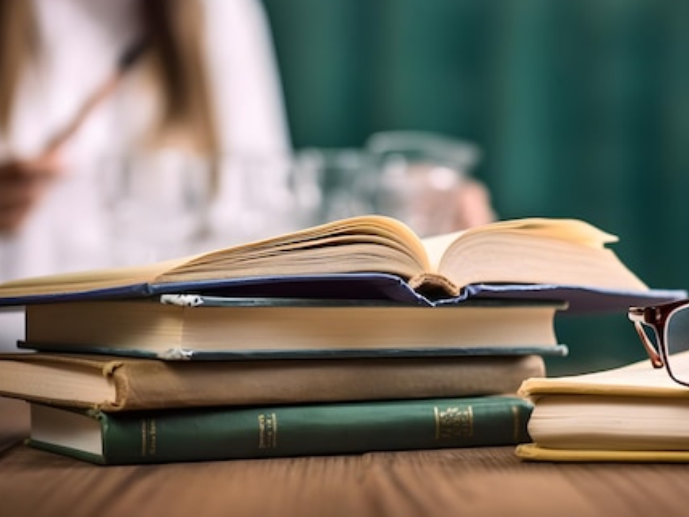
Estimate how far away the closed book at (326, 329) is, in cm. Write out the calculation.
Opposite edges: (24, 329), (553, 329)
True size ≈ 26.9 cm
Size in pixels = 553 - 24 = 529 px
Focal length ≈ 2090 px
Depth = focal length * true size / size in pixels = 2090 * 26.9 / 529 = 106.3 cm
